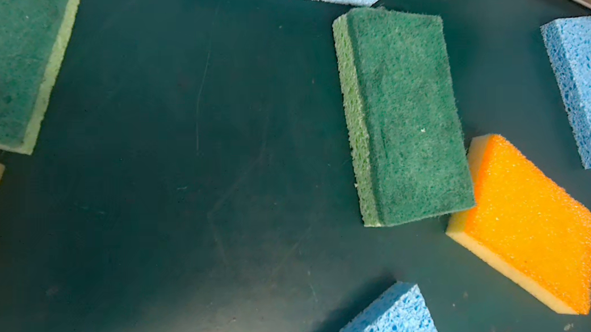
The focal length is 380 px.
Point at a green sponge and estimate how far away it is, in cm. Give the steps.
Position in the image: (411, 166)
Edges: (381, 10), (420, 218)
Apparent size = √((420 − 381)² + (218 − 10)²) = 212 px
True size ≈ 10.9 cm
Depth = focal length × true size / apparent size = 380 × 10.9 / 212 = 19.5 cm
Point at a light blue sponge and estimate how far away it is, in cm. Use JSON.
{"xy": [577, 43], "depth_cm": 31.6}
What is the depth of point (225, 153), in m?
0.185
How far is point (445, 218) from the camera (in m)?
0.237
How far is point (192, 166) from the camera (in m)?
0.177
